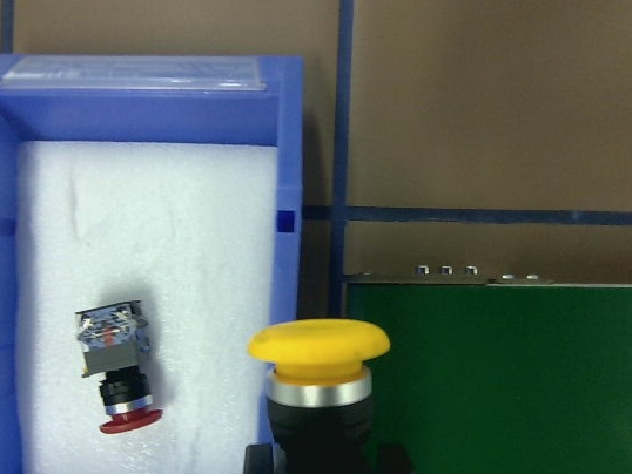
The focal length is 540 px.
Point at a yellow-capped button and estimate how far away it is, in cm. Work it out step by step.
Pixel: (316, 351)
Endpoints: (249, 351), (384, 351)
Span in pixels = 384 - 249 = 135 px
Physical span ≈ 3.7 cm
Depth = focal length * physical span / span in pixels = 540 * 3.7 / 135 = 14.8 cm
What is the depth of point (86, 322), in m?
0.32
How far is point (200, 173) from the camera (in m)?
0.35
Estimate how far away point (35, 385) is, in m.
0.35
